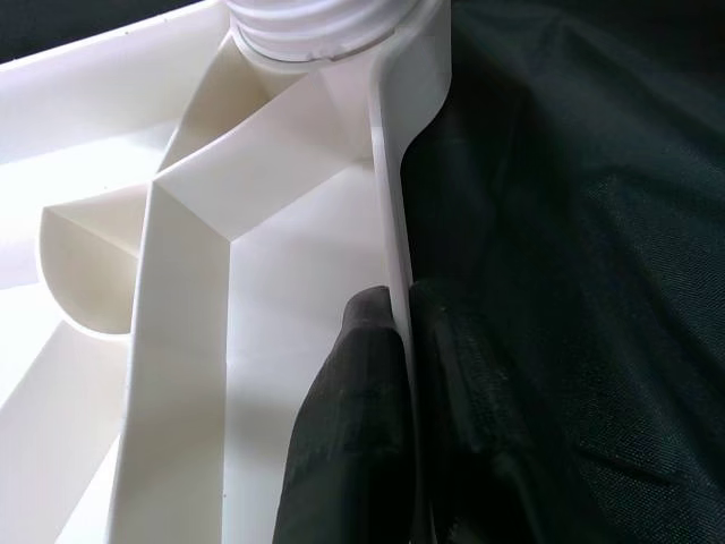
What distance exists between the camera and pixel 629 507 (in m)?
0.081

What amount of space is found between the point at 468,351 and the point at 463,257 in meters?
0.046

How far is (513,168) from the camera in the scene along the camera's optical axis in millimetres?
112

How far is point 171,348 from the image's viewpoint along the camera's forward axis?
112 millimetres

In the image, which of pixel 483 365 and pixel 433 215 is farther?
pixel 433 215

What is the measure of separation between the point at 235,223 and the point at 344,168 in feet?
0.127

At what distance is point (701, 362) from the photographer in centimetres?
8.5

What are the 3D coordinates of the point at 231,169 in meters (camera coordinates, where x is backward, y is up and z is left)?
(-0.131, 0.029, 0.039)

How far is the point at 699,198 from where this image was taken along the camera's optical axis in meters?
0.096

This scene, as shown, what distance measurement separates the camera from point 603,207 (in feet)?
0.332

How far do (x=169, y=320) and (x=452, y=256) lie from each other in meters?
0.072

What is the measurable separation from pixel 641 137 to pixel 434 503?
0.301ft

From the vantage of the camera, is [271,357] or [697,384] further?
[271,357]

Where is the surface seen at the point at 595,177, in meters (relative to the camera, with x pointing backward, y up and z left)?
(-0.104, 0.021, -0.052)

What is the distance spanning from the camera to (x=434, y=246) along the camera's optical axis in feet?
0.367

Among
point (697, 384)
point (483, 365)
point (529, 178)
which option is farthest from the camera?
point (529, 178)

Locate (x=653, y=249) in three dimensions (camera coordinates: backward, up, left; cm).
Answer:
(-9.5, 0.4, -6.0)

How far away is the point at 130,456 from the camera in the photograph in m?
0.089

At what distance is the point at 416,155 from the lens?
12.2cm

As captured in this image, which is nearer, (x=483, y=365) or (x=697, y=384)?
(x=483, y=365)

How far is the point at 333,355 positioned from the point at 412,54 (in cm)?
8.8

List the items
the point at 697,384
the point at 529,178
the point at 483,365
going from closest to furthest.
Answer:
the point at 483,365, the point at 697,384, the point at 529,178
